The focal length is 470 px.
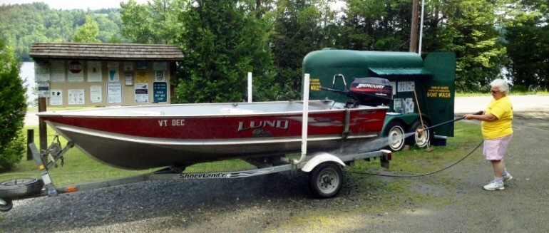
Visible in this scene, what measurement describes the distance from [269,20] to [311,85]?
14.3 meters

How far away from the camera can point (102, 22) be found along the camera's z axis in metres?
47.2

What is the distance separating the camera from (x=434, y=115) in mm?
11500

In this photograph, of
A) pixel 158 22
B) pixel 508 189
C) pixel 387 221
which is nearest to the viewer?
pixel 387 221

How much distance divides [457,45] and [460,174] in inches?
1236

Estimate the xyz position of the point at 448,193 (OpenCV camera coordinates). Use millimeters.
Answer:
(2604, 1150, 7035)

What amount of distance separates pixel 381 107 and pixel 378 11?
27.2 metres

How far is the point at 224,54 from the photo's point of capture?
428 inches

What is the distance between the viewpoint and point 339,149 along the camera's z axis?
6973 millimetres

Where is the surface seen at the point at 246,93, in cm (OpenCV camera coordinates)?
(-67, -54, 1118)

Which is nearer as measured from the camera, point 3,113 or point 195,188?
point 195,188

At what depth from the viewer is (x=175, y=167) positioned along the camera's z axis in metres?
6.14

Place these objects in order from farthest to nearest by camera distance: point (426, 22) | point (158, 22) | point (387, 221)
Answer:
point (426, 22) > point (158, 22) > point (387, 221)

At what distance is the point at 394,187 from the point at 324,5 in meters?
23.3

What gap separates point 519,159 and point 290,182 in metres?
5.15

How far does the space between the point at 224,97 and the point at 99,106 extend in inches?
107

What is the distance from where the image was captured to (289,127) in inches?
245

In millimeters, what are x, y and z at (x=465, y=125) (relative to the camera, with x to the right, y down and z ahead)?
(6452, 312, 15875)

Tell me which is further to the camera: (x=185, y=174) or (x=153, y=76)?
(x=153, y=76)

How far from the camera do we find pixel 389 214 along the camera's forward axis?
19.5 ft

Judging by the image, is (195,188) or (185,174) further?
(195,188)

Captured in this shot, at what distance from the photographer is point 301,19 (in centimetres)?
2752

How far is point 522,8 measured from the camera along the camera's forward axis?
127 ft
